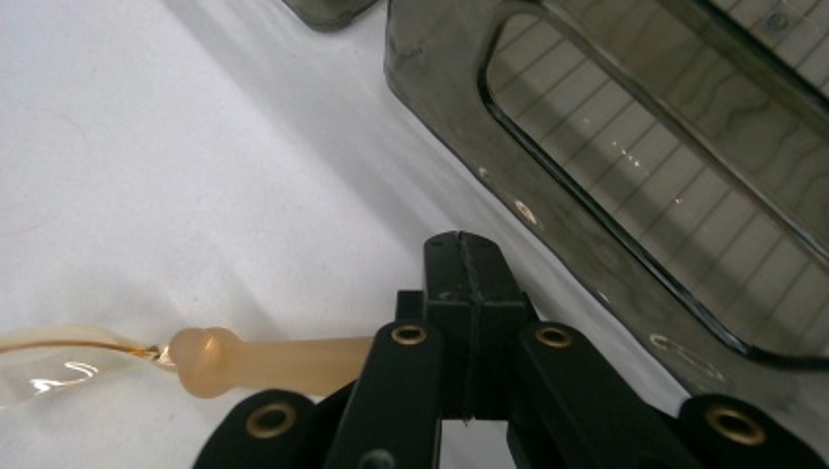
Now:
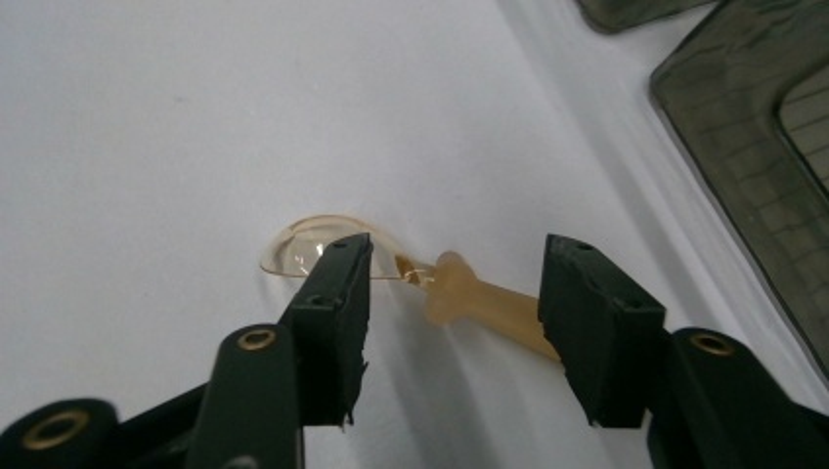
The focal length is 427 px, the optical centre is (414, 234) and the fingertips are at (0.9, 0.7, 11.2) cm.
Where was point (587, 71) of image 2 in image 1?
[321, 84]
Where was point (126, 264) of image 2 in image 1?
out of view
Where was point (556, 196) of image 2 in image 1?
[316, 253]
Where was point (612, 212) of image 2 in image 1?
[387, 247]
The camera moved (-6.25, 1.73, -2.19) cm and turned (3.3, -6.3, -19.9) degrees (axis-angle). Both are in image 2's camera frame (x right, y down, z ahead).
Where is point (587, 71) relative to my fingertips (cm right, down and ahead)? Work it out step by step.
In image 1: (321, 84)
Lens distortion: small
Corrected for the turn = (321, 84) rotated by (-3.3, 6.3, 19.9) degrees = (420, 98)
Shift in x = 420 − 587 = -167 px
Pixels from centre = 420 − 414 = 6 px
Depth = (focal length × move right − pixels from centre × move ahead) / shift = (427 × (-6.25) − 6 × (-2.19)) / (-167) = (-2668.75 − (-13.14)) / (-167) = -2655.61 / (-167) = 15.9 cm
Right of the camera = (x − centre x) × depth / focal length = (587 − 414) × 15.9 / 427 = 6.4 cm
Down from the camera = (y − centre y) × depth / focal length = (71 − 234) × 15.9 / 427 = -6.1 cm
Offset = (right, down, depth) − fingertips = (6.4, -6.1, 15.9) − (0.9, 0.7, 11.2) = (5.5, -6.8, 4.7) cm
Between the fingers? no
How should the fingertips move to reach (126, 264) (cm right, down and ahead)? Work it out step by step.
In image 1: out of view, so can't triangulate
Estimated depth ≈ 12.4 cm
Right of the camera = (x − centre x) × depth / focal length = (126 − 414) × 12.4 / 427 = -8.4 cm
Down from the camera = (y − centre y) × depth / focal length = (264 − 234) × 12.4 / 427 = 0.9 cm
Offset = (right, down, depth) − fingertips = (-8.4, 0.9, 12.4) − (0.9, 0.7, 11.2) = (-9.3, 0.2, 1.2) cm
Between the fingers? no
